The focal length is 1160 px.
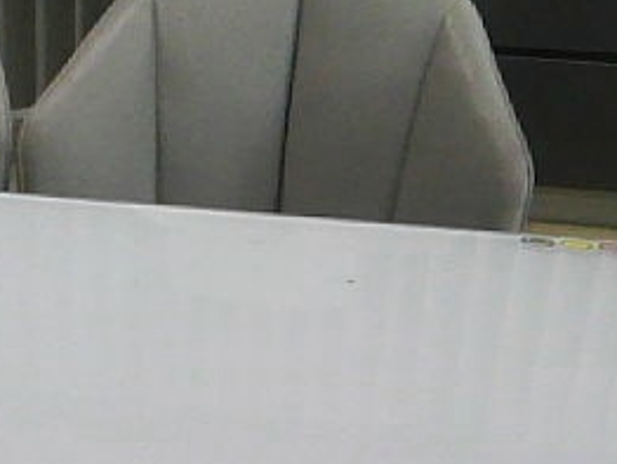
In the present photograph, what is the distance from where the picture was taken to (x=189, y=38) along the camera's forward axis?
1.160 meters

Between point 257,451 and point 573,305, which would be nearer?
point 257,451

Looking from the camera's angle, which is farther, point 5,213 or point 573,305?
point 5,213

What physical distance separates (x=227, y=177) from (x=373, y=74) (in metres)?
0.176

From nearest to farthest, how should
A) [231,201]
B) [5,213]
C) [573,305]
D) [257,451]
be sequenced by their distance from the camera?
[257,451], [573,305], [5,213], [231,201]

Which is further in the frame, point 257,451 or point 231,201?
point 231,201

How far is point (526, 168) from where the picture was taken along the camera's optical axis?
1.047 metres

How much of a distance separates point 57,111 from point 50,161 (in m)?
0.048

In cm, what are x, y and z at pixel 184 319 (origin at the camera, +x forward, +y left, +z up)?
(68.3, 7.3, -5.2)

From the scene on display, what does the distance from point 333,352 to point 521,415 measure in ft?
0.369

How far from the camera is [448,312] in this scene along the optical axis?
0.727 m

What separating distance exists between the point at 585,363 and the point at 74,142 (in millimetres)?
594

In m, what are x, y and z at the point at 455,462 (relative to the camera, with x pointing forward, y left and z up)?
(0.549, -0.069, -0.109)

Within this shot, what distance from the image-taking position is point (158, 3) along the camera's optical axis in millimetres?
1159

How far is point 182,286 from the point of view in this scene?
28.97 inches

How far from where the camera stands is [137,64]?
1141mm

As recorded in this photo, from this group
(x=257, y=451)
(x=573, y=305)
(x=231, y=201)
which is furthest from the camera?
(x=231, y=201)

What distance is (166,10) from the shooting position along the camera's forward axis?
1.157 m

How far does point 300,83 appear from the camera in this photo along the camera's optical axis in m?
1.176

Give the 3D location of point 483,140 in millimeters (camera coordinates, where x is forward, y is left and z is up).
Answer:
(1061, -156, 81)

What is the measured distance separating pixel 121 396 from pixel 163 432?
0.137ft

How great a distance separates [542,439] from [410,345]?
0.117 meters

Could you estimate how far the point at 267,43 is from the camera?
1.178 metres
